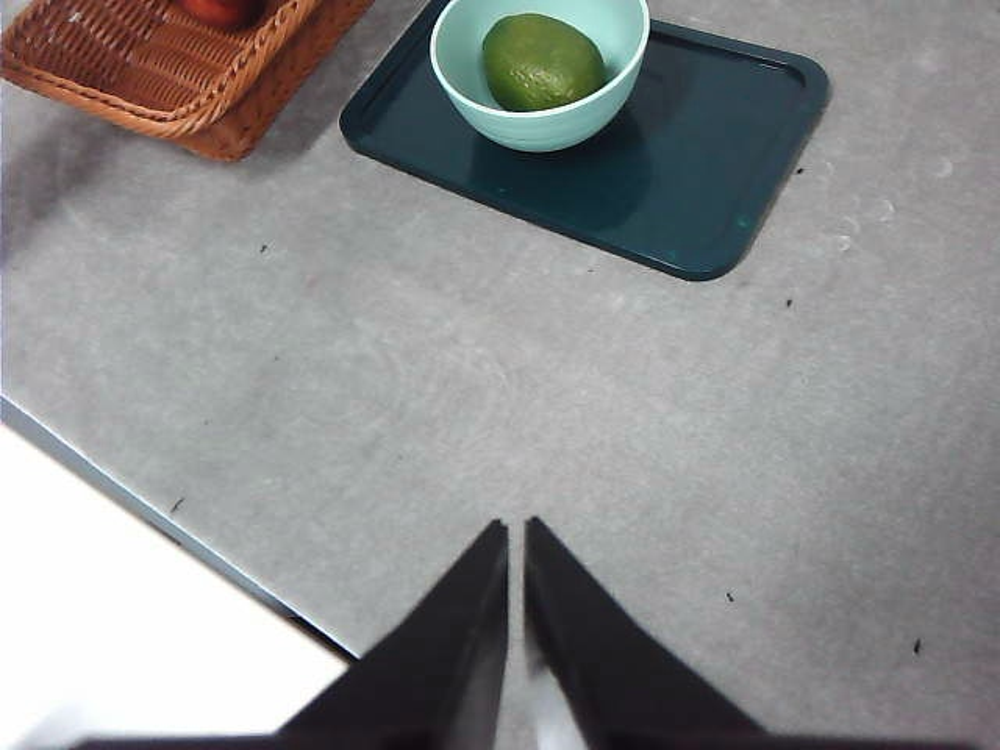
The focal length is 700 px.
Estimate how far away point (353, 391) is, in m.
0.37
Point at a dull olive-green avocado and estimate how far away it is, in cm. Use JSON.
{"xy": [541, 61], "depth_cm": 38.8}
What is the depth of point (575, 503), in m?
0.33
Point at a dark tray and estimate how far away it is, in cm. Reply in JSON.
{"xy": [702, 174], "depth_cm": 39.9}
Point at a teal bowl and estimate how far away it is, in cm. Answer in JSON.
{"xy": [610, 96], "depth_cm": 36.8}
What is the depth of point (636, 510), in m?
0.33
